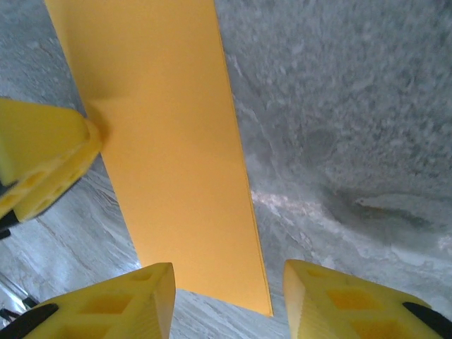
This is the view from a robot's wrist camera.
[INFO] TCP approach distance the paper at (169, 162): 5.7 cm
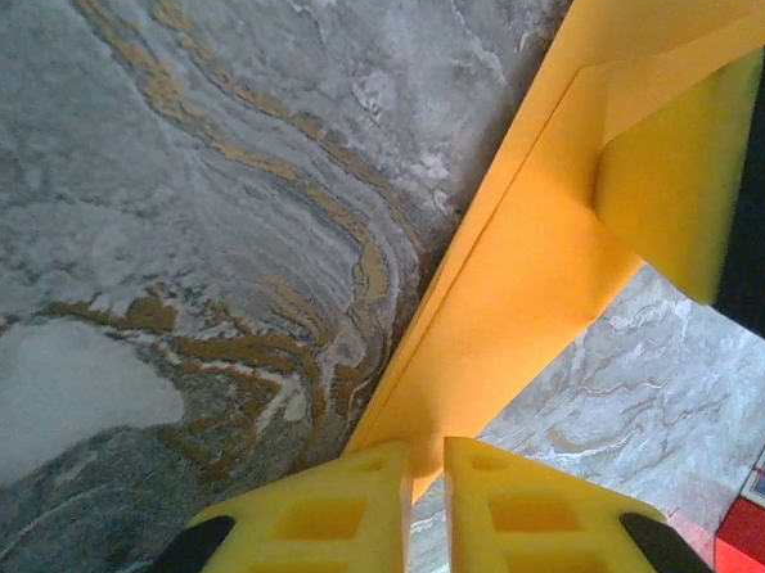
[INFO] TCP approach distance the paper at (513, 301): 1.8 cm
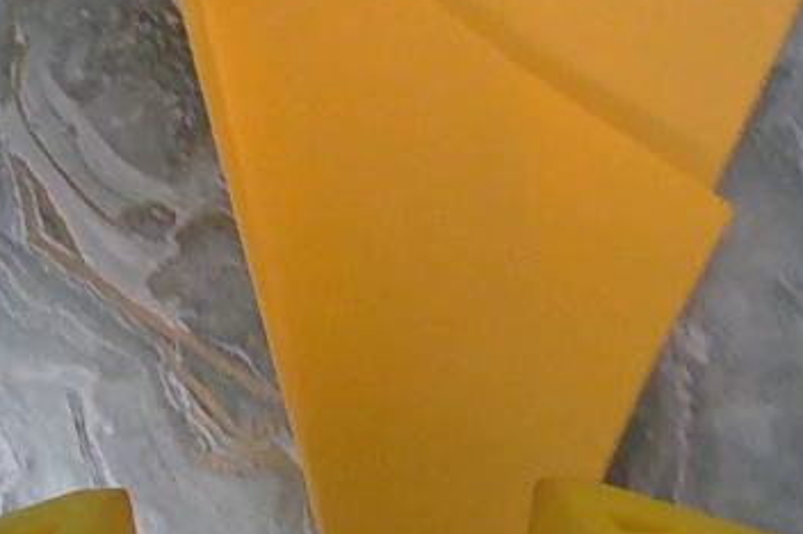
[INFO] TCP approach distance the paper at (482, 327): 1.7 cm
